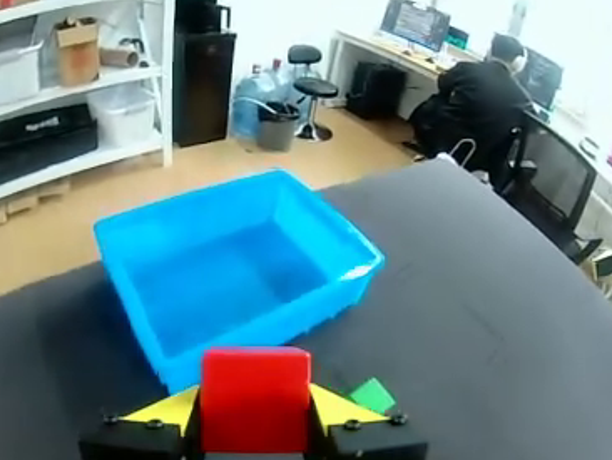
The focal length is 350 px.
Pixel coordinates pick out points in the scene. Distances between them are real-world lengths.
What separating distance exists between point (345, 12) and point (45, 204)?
242.3cm

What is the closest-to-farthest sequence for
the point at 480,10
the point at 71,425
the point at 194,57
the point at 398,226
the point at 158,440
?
the point at 158,440 → the point at 71,425 → the point at 398,226 → the point at 194,57 → the point at 480,10

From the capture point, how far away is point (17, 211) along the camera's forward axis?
129.0 centimetres

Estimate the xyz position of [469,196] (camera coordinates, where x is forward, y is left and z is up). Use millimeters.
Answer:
(648, -326, 70)

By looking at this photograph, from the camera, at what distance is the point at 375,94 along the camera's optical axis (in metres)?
2.739

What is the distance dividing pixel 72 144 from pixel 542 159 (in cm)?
243.4

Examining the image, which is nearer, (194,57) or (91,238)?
(91,238)

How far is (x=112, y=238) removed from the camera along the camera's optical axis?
29.2 centimetres

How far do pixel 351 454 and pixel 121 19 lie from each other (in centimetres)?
210.4

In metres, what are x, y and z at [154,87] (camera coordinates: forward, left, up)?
(1.609, 0.758, 0.760)

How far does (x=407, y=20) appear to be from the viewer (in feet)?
7.912

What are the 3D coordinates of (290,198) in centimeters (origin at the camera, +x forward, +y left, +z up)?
(41.1, 1.8, 3.7)

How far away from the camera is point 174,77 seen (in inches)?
67.61

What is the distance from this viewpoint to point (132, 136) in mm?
1588

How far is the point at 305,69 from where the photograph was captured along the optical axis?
2331mm

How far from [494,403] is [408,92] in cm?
302.5

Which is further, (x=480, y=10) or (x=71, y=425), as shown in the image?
(x=480, y=10)

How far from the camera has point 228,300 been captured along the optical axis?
33.7 cm

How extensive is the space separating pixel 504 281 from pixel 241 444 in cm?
49.7

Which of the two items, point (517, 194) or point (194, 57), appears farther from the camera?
point (194, 57)

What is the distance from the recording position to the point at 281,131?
205.9cm

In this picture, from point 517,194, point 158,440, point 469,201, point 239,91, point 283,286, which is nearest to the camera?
point 158,440

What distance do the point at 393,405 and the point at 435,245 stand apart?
0.881 ft
